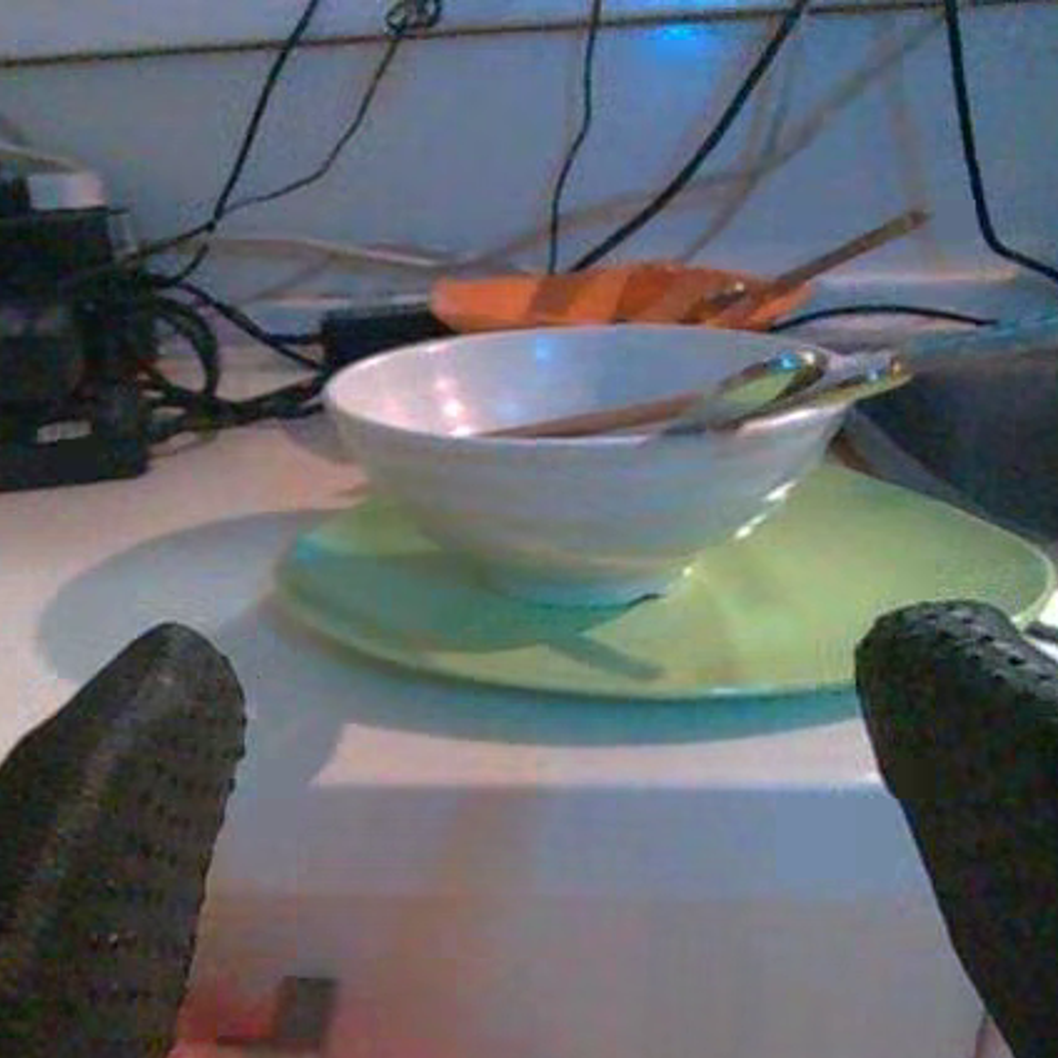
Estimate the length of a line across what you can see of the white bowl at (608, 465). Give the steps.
Actual size ~ 12.5 cm
Endpoints: (370, 479), (821, 453)
Size in the image = sqrt((821 - 370)**2 + (479 - 453)**2) = 452 px
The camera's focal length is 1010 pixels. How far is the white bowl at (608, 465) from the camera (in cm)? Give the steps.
Depth = focal length * actual size / size in the image = 1010 * 12.5 / 452 = 27.9 cm
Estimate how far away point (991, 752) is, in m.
0.078
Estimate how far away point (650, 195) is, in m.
0.661
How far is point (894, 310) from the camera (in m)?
0.685
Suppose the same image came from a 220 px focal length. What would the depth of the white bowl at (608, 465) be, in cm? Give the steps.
Depth = focal length * actual size / size in the image = 220 * 12.5 / 452 = 6.1 cm
